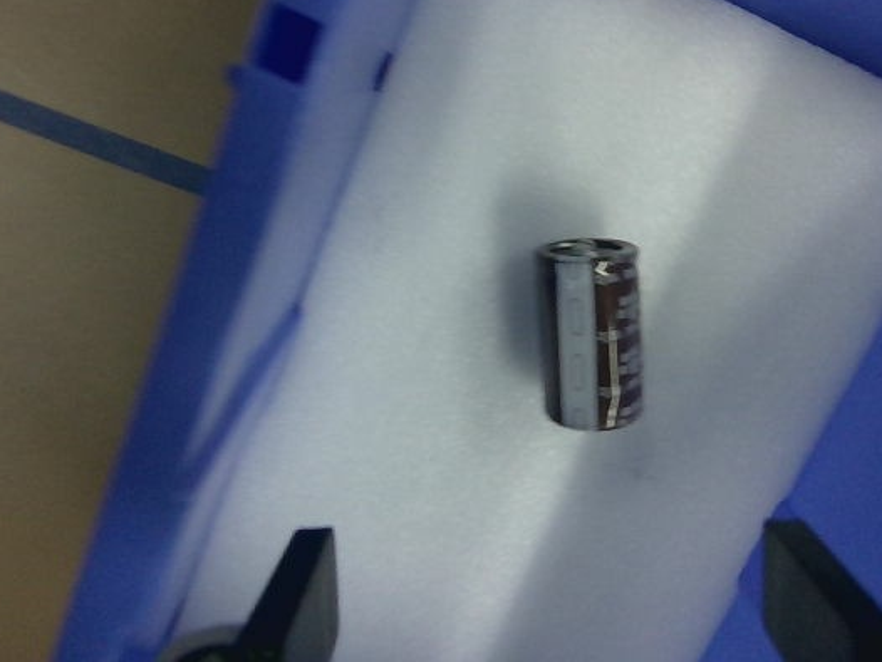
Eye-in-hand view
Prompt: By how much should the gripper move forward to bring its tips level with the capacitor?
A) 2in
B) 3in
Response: B)

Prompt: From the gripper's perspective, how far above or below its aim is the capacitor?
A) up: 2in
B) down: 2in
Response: A)

